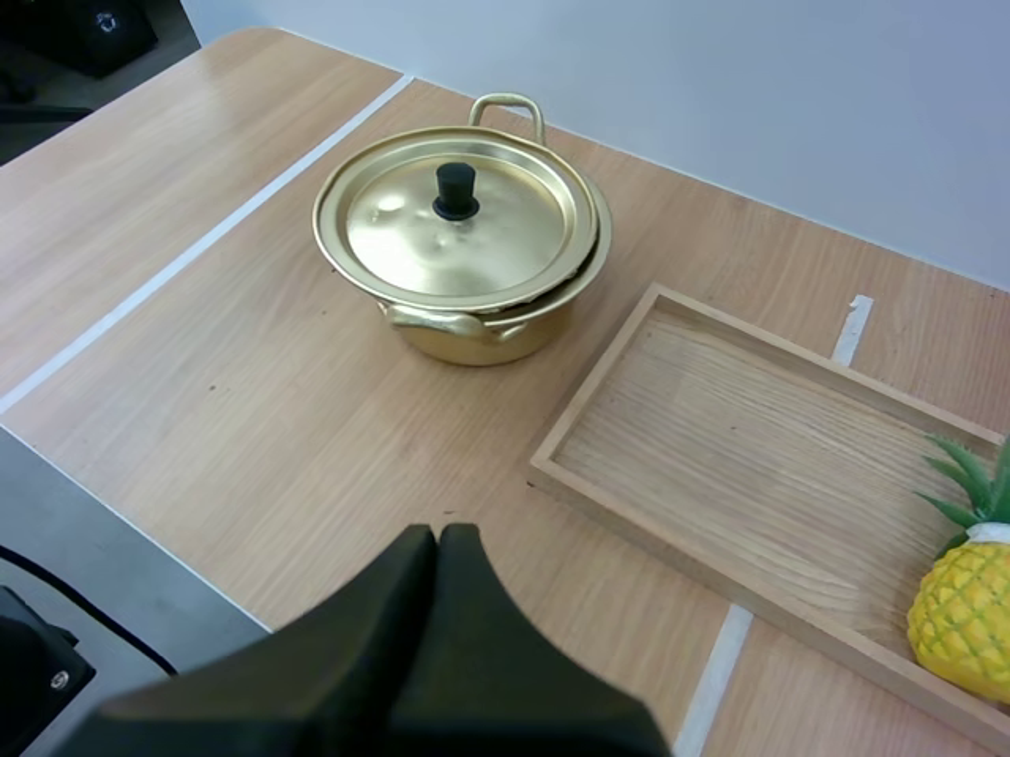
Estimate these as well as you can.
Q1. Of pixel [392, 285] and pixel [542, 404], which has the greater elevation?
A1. Pixel [392, 285].

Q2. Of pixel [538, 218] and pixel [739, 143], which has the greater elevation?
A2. Pixel [538, 218].

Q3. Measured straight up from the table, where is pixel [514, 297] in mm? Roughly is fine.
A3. About 76 mm.

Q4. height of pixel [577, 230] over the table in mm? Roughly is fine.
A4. About 71 mm.

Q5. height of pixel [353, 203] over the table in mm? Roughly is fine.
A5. About 72 mm.

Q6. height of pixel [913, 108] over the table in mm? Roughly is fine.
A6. About 102 mm.

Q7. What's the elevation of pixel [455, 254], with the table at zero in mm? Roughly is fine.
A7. About 75 mm.

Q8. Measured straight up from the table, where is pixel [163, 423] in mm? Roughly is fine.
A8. About 0 mm.

